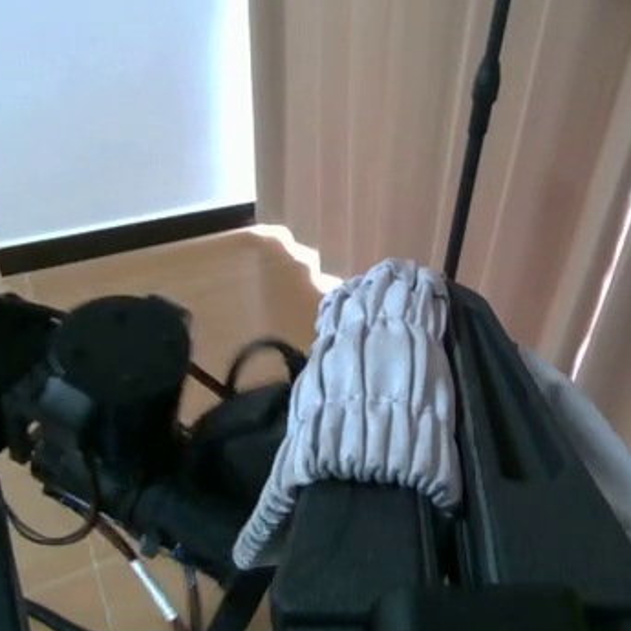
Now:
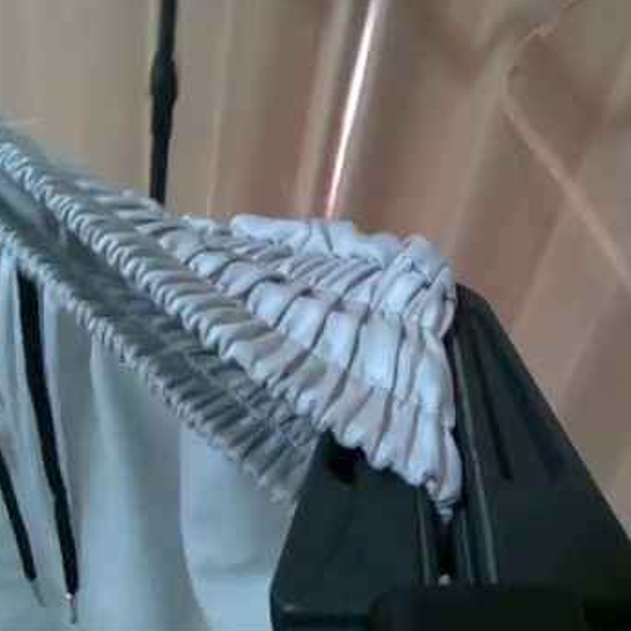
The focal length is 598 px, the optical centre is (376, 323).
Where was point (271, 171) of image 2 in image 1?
[578, 165]
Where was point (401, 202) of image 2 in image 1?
out of view
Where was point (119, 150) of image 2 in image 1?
[432, 148]
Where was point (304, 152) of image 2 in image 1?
[615, 147]
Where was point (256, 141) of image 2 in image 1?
[566, 137]
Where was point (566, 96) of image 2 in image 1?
out of view
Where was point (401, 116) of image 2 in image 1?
out of view
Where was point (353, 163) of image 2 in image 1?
out of view
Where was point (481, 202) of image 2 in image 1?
out of view
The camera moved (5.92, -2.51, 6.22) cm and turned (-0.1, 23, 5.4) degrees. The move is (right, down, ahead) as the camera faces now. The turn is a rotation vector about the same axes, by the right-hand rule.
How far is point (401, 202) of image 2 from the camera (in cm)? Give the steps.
In image 1: out of view, so can't triangulate
Depth ≈ 75.4 cm
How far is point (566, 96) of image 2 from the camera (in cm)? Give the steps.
In image 1: out of view, so can't triangulate
Depth ≈ 60.3 cm
